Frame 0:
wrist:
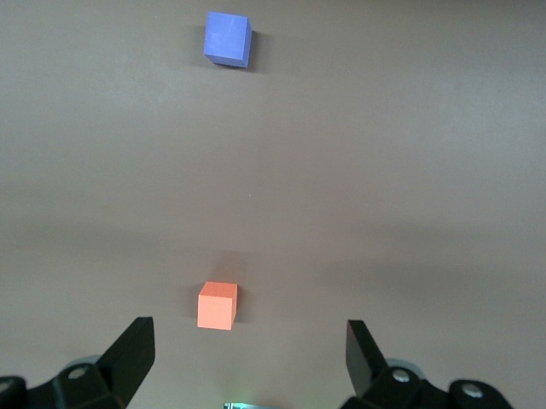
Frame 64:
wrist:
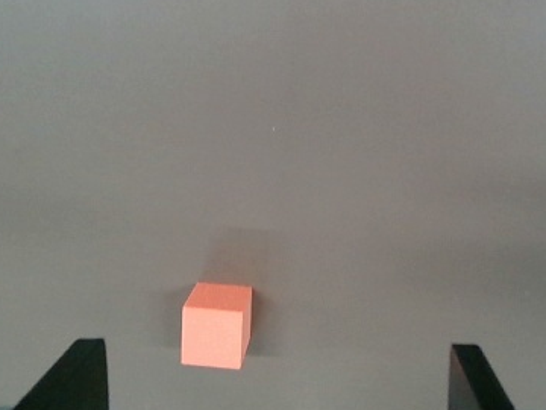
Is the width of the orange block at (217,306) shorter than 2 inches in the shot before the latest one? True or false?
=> false
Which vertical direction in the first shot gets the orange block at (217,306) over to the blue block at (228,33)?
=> up
